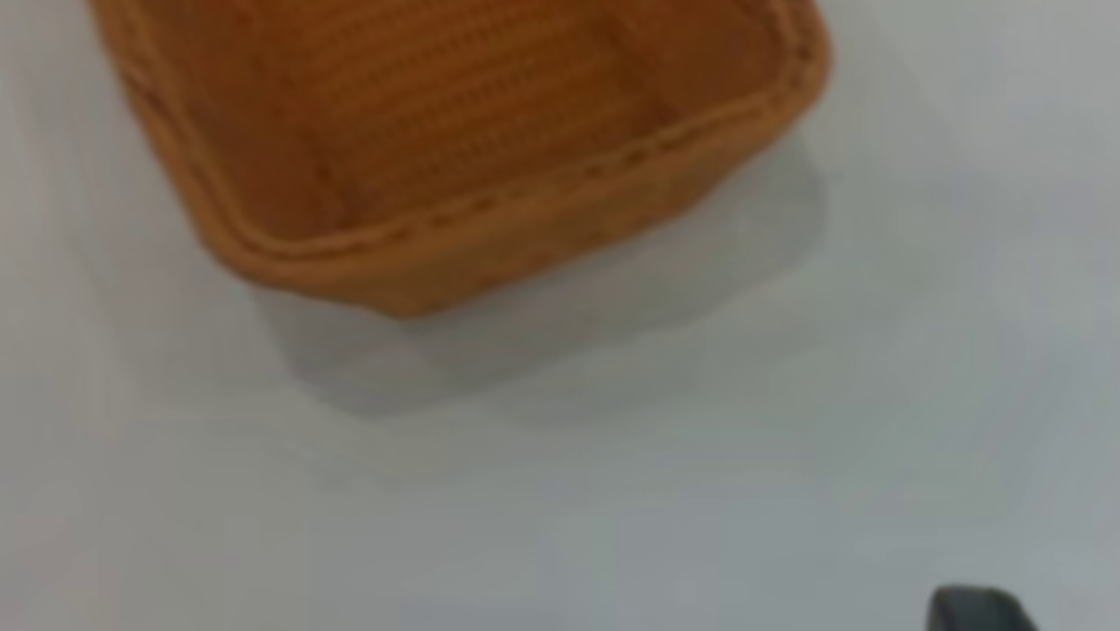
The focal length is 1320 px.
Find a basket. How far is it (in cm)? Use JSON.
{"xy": [431, 57], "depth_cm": 49.8}
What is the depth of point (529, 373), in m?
0.440
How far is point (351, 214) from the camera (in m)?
0.468
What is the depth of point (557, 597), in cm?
40.5
